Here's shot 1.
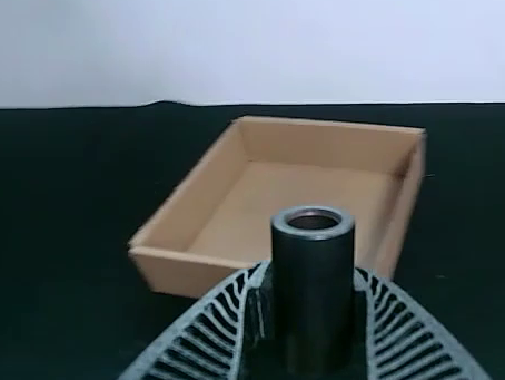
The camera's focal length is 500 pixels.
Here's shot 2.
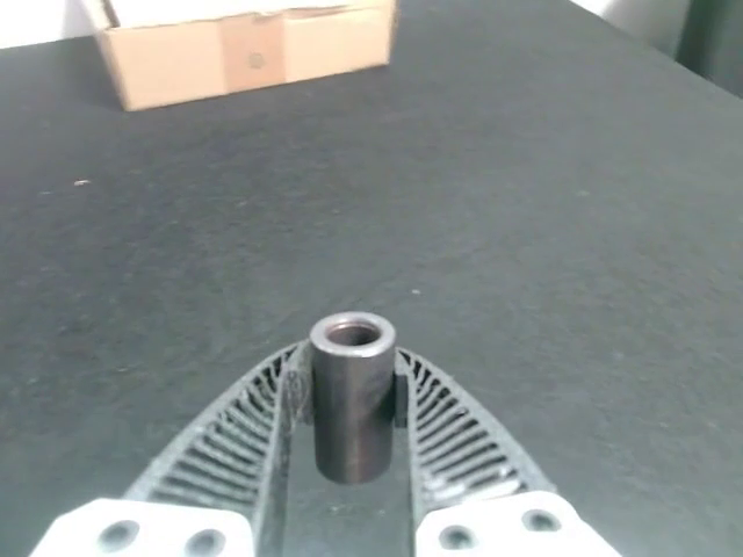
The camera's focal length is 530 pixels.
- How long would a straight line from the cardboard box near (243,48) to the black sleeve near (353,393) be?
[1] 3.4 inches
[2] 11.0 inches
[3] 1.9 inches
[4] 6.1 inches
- [2] 11.0 inches
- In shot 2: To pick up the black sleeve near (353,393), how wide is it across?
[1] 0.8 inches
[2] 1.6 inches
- [1] 0.8 inches
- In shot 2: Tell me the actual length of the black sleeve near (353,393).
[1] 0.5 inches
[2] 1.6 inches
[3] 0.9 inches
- [2] 1.6 inches
